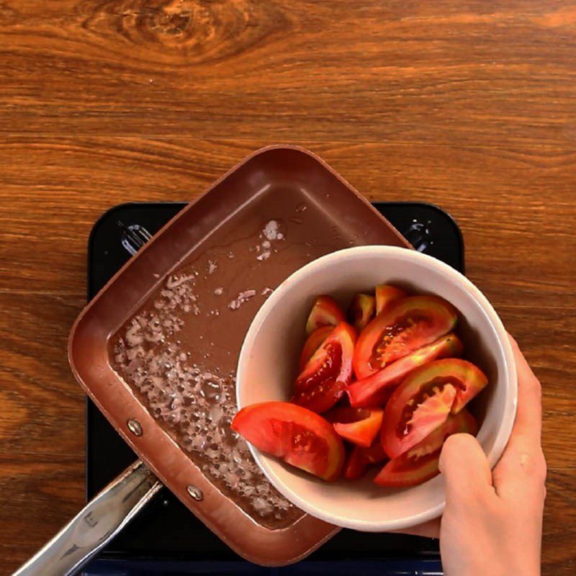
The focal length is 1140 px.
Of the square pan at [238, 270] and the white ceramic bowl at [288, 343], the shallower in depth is the white ceramic bowl.
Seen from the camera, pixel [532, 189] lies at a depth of 865 millimeters.
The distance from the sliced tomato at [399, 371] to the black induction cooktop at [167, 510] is 256 millimeters.
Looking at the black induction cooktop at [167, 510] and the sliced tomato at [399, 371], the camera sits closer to the sliced tomato.
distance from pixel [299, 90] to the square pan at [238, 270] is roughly 167 millimeters
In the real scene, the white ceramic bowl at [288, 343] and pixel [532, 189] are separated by 276 millimeters, point to point.
